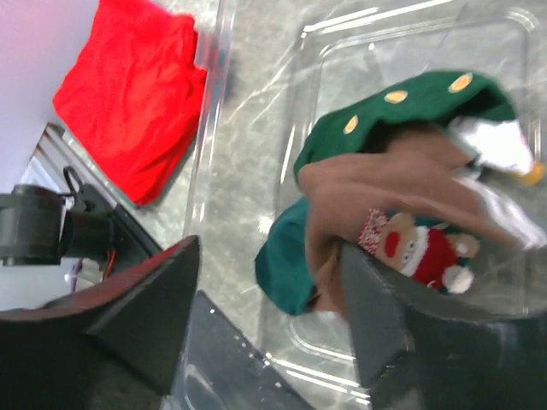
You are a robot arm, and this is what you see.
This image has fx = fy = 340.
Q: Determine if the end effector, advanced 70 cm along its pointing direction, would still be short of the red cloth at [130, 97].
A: no
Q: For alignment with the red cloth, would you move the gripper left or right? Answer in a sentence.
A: Measured against the claw, the red cloth lies left.
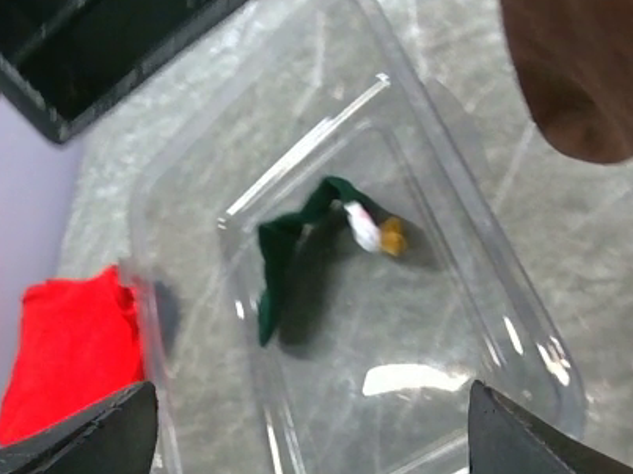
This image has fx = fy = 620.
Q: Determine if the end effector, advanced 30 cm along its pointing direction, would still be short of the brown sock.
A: no
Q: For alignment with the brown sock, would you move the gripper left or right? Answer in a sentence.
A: Measured against the claw, the brown sock lies right.
